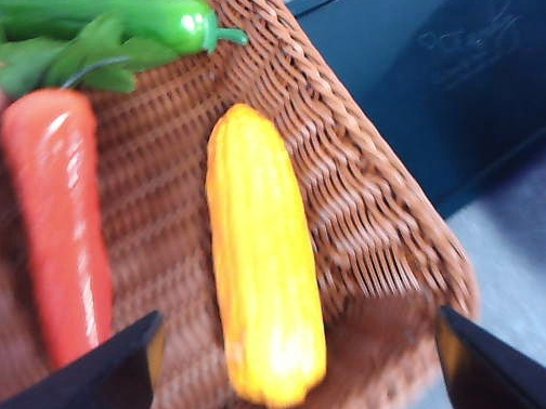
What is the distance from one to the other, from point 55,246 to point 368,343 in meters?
0.143

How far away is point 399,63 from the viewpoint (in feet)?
1.016

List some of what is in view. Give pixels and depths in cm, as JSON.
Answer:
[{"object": "corn", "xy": [264, 259], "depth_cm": 21.2}, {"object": "red carrot", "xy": [56, 229], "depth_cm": 21.7}, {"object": "green pepper", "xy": [87, 20], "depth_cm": 24.1}]

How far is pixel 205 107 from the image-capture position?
0.899 feet

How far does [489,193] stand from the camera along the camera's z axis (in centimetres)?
29.1

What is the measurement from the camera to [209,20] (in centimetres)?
25.1

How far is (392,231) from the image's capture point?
0.229 metres

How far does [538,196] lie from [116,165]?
0.247m

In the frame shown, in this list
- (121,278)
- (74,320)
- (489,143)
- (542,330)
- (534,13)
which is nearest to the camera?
(74,320)

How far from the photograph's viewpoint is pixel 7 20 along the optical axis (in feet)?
0.797

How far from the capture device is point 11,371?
7.67 inches

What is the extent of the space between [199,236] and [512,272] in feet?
0.591

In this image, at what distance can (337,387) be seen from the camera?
0.203 meters

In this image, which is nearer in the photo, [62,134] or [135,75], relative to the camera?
[62,134]

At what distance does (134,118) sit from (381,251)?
14.7cm

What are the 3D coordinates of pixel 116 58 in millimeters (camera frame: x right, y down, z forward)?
(-77, -72, 249)

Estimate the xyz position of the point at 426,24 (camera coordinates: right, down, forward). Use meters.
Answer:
(0.101, -0.120, 0.321)

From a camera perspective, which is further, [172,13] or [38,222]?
[172,13]
